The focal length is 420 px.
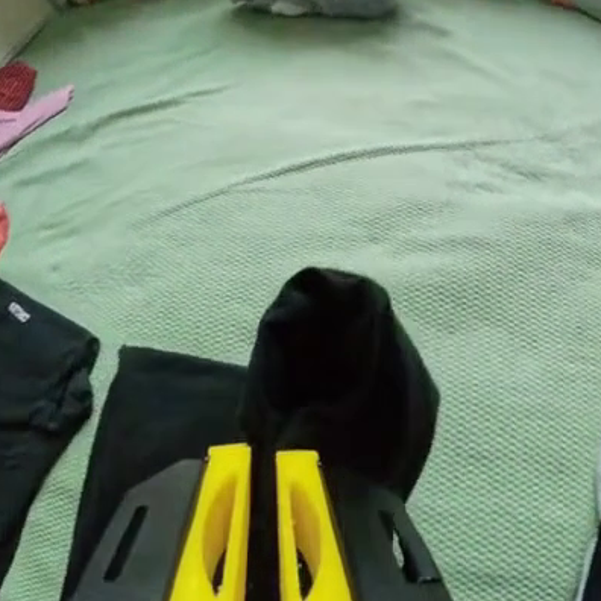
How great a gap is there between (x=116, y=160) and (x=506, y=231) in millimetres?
606

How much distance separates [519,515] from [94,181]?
76.2cm

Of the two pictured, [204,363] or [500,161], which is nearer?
[204,363]

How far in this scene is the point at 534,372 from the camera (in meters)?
0.40

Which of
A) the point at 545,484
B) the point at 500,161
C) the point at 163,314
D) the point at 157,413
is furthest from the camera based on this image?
the point at 500,161

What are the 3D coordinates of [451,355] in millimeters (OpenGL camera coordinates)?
(156, -50, -426)

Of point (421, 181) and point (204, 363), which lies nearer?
point (204, 363)

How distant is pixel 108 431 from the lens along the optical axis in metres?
0.41

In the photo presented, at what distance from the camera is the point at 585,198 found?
0.53 metres

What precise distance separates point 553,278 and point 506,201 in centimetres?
12.6

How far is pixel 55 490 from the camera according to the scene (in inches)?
15.45

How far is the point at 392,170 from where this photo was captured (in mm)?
582

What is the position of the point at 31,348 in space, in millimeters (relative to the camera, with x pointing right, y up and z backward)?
(-345, -38, -485)

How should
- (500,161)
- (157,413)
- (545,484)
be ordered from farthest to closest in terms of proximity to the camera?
(500,161) → (157,413) → (545,484)

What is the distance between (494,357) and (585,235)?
0.23m

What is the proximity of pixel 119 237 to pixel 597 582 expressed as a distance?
2.248 feet

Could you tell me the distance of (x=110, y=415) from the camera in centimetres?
41.7

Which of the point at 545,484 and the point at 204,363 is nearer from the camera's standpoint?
the point at 545,484

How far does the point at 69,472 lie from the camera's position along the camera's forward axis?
0.40m

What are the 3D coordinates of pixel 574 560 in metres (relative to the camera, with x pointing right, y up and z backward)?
(0.263, -0.213, -0.292)

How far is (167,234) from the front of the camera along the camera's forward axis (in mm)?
564

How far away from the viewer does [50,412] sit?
420 millimetres

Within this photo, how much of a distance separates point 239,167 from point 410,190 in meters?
0.24
